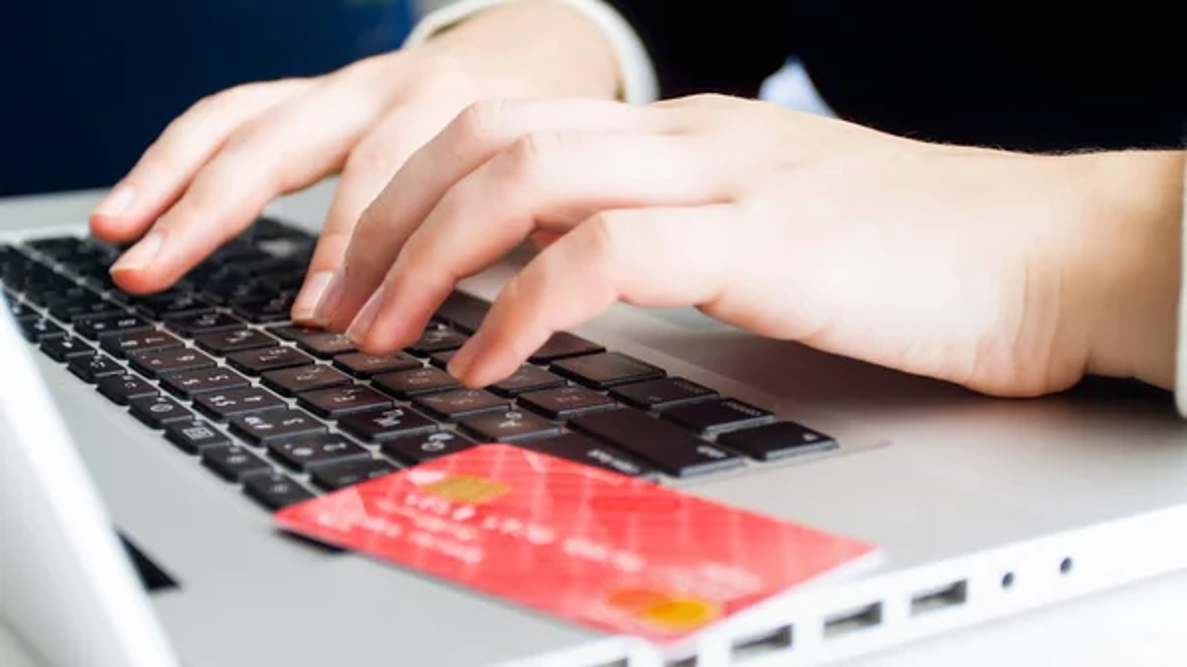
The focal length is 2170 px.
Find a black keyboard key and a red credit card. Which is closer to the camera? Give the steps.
Black keyboard key: at (657, 442), depth ≈ 39.2 cm
Red credit card: at (572, 541), depth ≈ 34.9 cm
Depths: 34.9 < 39.2
Answer: red credit card
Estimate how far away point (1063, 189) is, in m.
0.434
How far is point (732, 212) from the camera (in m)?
0.411
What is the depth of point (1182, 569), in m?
0.378
